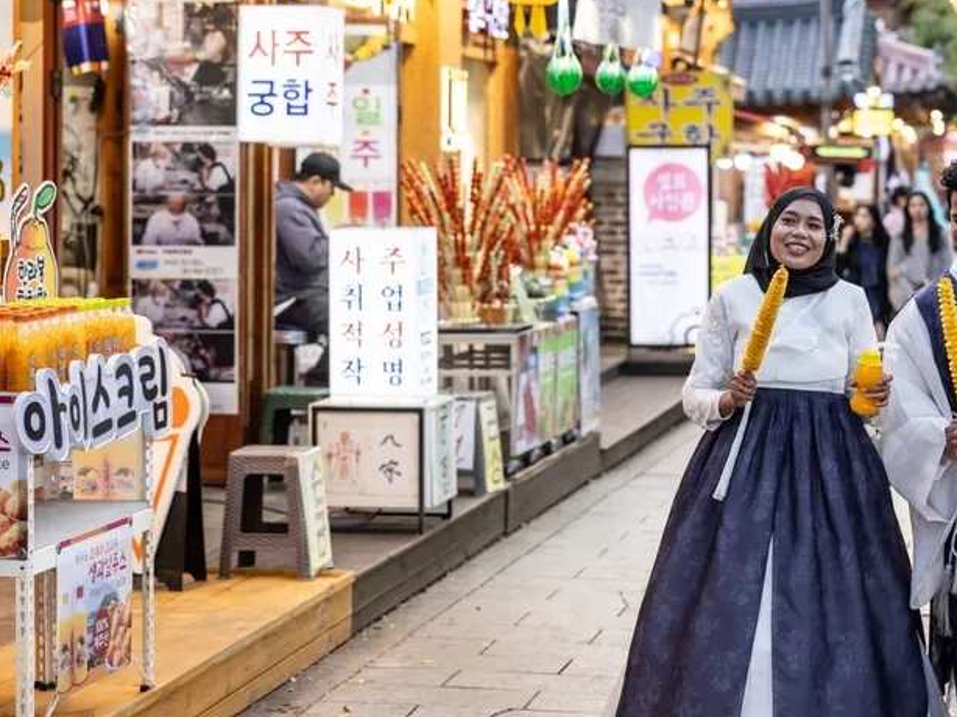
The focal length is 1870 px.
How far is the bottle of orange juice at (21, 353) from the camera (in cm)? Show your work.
Edge pixels: (24, 314), (24, 391)
Real span ≈ 23.4 cm
Span in the image = 391 − 314 = 77 px
Distance = focal length × real span ÷ span in the image = 1870 × 23.4 ÷ 77 = 568.3 cm
